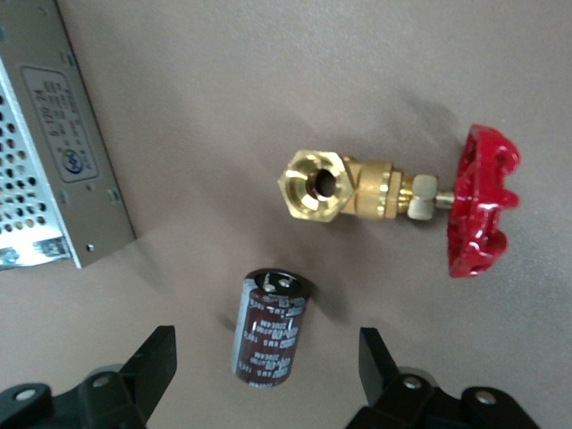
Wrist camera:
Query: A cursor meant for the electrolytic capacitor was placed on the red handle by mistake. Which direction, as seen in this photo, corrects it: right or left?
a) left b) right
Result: a
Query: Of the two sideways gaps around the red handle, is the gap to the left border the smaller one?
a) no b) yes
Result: a
